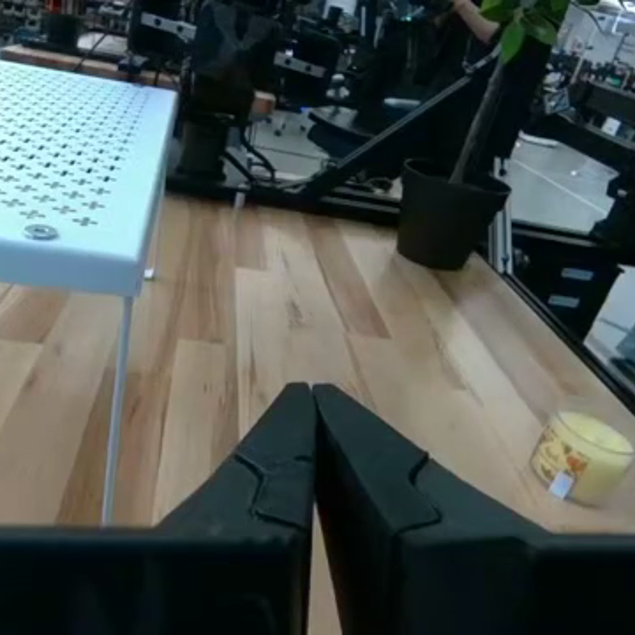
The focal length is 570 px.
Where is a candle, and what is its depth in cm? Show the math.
Position in the image: (584, 455)
Opposite edges: (562, 496), (600, 421)
Apparent size = sqrt((600 - 562)**2 + (496 - 421)**2) = 84 px
True size ~ 5.1 cm
Distance from the camera = focal length * true size / apparent size = 570 * 5.1 / 84 = 34.6 cm
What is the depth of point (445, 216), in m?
0.620
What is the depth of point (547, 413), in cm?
42.5
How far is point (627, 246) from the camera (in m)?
0.803
